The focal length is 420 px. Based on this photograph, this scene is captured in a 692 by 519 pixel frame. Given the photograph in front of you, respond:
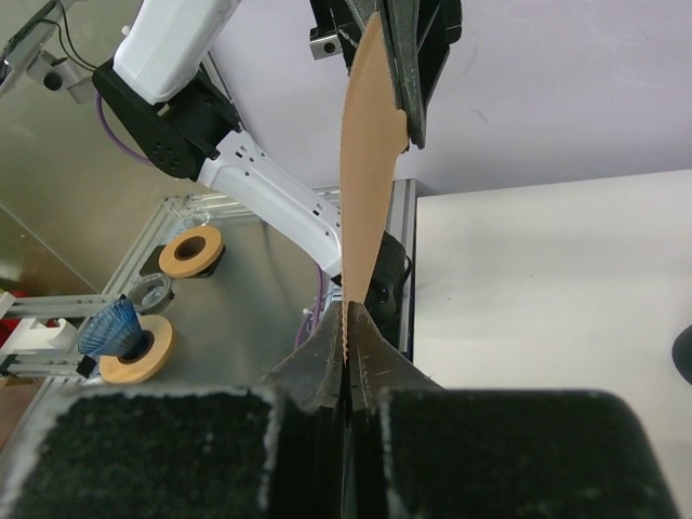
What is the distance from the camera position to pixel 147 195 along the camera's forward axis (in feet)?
4.543

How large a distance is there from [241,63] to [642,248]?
667 mm

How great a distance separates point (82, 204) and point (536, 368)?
4.961 feet

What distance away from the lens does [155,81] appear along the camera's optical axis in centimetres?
38.4

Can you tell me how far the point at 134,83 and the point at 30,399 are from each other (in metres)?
0.593

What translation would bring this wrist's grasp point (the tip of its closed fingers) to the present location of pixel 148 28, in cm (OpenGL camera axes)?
(-16.7, 21.2, -20.0)

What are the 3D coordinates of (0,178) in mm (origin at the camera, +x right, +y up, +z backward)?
(-1155, 275, -1379)

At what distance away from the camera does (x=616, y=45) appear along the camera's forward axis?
23.01 inches

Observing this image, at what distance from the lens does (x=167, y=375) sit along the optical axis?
631mm

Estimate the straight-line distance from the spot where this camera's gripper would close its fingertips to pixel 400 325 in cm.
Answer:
45.3

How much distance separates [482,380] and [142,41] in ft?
1.639

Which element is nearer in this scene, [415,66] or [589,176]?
[415,66]

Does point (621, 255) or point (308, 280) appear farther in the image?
point (308, 280)

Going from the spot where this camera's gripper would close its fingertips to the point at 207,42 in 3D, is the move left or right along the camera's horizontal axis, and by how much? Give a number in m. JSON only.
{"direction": "left", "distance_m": 0.122}

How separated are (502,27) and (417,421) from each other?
27.03 inches

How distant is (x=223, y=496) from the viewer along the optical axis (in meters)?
0.029

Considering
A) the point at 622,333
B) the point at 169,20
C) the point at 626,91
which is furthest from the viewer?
the point at 626,91

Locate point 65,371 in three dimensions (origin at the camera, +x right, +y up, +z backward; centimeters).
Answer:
(-46.1, -17.7, -67.7)

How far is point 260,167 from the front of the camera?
1.530 feet

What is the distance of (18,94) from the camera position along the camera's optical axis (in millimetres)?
1166

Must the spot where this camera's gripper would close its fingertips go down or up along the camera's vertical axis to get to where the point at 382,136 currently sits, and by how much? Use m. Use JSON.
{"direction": "up", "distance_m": 0.064}

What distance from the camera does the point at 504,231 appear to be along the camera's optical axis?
663mm

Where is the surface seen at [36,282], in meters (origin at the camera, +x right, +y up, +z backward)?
(-1.318, -0.086, -1.752)

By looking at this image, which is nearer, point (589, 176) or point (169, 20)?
point (169, 20)

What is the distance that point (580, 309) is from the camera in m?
0.543

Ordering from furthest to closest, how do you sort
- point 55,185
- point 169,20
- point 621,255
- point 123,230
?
point 123,230, point 55,185, point 621,255, point 169,20

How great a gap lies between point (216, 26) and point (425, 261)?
43.7 centimetres
